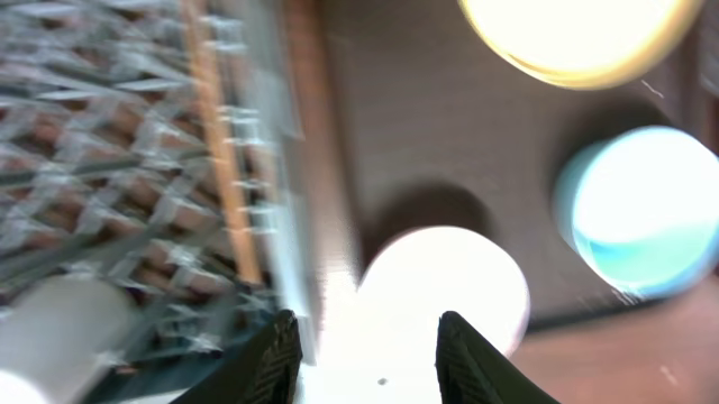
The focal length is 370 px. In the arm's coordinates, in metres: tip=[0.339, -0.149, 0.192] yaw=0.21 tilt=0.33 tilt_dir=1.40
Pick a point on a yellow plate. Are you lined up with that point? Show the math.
Yellow plate: at (582, 44)
Spot straight below the gripper: (329, 207)
Error right in the image ≈ 0.195 m
Error up in the image ≈ 0.129 m
Image right, in the arm's axes = (cos(yaw), sin(yaw)) = (cos(0.21), sin(0.21)) = (0.978, 0.208)
Image up, in the arm's axes = (-sin(yaw), cos(yaw)) = (-0.208, 0.978)
Move = error right × image right + error up × image up = 0.195 × (0.978, 0.208) + 0.129 × (-0.208, 0.978) = (0.164, 0.167) m
Goal = tip + move = (0.339, -0.149) + (0.164, 0.167) = (0.503, 0.018) m
Length of the move = √(0.164² + 0.167²) = 0.234 m
Lined up (within 0.02 m)? 0.234 ≥ 0.02, so no
